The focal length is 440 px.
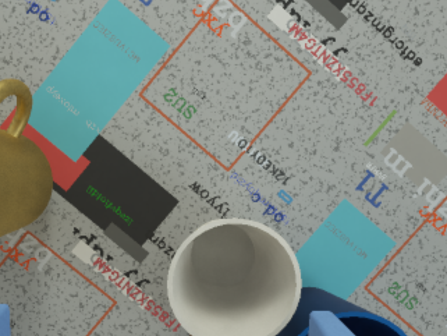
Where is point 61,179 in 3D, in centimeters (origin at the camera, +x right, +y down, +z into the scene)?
(-12.4, 0.9, 33.0)

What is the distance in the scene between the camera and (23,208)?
0.274 meters

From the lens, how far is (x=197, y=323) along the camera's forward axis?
26.4cm

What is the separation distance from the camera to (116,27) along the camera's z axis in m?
0.331

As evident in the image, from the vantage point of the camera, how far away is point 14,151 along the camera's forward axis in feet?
0.893

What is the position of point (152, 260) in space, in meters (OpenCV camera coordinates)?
(-0.056, 0.073, 0.337)

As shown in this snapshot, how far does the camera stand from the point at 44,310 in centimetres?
33.0

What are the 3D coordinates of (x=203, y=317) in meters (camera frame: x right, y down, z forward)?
(-0.013, 0.098, 0.279)

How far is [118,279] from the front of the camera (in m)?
0.335

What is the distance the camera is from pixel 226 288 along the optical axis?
335mm

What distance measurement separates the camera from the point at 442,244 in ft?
1.168

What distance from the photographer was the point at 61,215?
0.330 m
